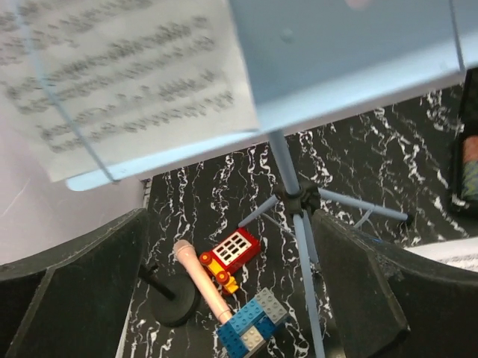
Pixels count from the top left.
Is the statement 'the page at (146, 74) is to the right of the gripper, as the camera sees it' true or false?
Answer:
false
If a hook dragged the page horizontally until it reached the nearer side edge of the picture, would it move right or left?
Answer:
left
